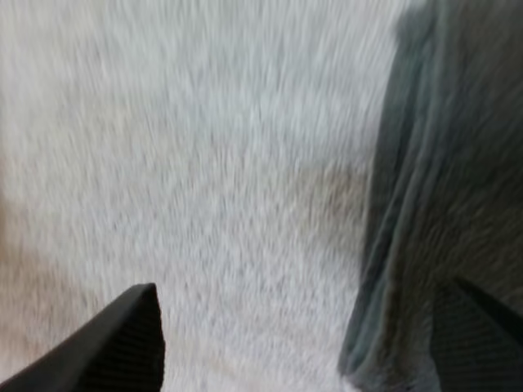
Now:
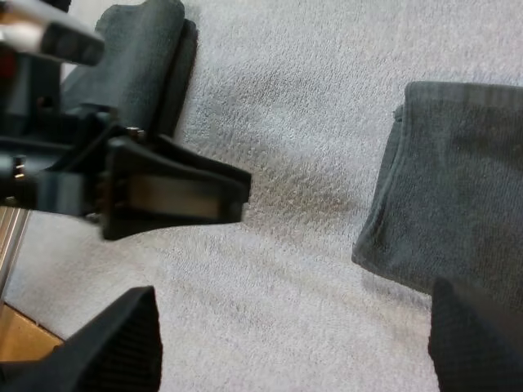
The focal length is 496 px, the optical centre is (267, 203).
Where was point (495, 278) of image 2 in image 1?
out of view
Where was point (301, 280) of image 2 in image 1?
[249, 371]
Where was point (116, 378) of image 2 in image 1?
on the gripper
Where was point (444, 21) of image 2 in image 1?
out of view
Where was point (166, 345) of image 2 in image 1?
out of view
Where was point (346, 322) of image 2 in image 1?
out of view
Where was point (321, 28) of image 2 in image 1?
out of view
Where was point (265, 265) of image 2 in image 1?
[183, 338]
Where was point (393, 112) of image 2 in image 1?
[386, 28]
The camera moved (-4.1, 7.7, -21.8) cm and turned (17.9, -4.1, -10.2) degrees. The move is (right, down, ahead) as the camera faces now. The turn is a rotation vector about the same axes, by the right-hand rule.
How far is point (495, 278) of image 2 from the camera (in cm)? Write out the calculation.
Match in image 1: out of view, so can't triangulate
Depth by eye ≈ 30.9 cm
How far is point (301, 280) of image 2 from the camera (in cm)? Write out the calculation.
Match in image 1: (249, 371)
Lens distortion: small
Corrected for the turn = (249, 371) rotated by (-17.9, 4.1, 10.2) degrees = (234, 566)
Shift in y = 566 − 280 = 286 px
Pixels from centre = 566 − 203 = 363 px
Depth = (focal length × move down − pixels from centre × move ahead) / shift = (496 × 7.7 − 363 × (-21.8)) / 286 = (3819.2 − (-7913.4)) / 286 = 11732.6 / 286 = 41.0 cm
